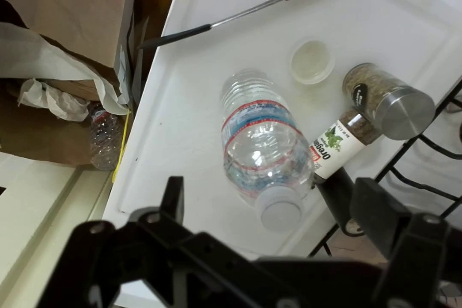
depth at the small round lid: 32 cm.
Euclidean the oregano jar at pixel (335, 147)–the bottle at pixel (261, 140): 17 cm.
object width the small round lid: 4 cm.
distance from camera to the oregano jar: 34 cm.
the bottle camera distance: 21 cm.
